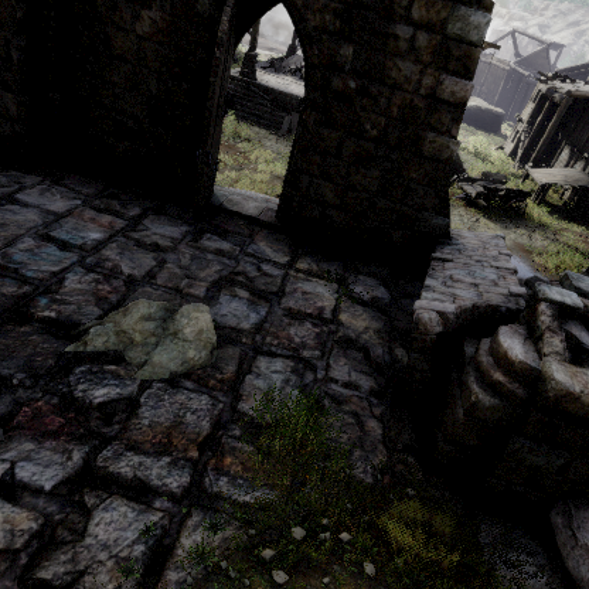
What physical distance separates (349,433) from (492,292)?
2.65 m

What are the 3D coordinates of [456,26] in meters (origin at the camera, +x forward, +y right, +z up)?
(6.75, 2.53, 4.18)

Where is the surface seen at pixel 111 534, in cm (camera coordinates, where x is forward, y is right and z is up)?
(391, -149, -197)

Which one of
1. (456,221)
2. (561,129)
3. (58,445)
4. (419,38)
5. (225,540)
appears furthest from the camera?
(561,129)

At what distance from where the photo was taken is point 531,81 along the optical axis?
42.5 metres

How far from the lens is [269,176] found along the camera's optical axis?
16843 millimetres

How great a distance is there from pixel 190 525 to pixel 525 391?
3361 mm

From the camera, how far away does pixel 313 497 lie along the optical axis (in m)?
4.36

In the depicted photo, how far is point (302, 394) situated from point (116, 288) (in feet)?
9.95

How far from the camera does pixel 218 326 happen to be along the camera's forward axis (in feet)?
20.7

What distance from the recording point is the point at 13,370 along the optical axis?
500cm

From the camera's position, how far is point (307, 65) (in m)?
7.72

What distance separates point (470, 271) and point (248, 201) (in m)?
5.03

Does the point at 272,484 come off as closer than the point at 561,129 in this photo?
Yes

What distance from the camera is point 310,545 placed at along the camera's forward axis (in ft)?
13.5

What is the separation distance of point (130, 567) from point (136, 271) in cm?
420

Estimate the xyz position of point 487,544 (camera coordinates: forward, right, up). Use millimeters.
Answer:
(4466, 1930, -2474)

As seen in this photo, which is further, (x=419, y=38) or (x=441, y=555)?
(x=419, y=38)

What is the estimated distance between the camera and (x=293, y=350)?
6.26 meters

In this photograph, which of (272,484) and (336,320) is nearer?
(272,484)

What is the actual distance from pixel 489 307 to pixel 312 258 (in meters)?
3.81

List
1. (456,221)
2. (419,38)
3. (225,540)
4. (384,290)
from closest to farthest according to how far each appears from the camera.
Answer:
(225,540) → (419,38) → (384,290) → (456,221)

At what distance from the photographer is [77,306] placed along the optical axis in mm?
5988
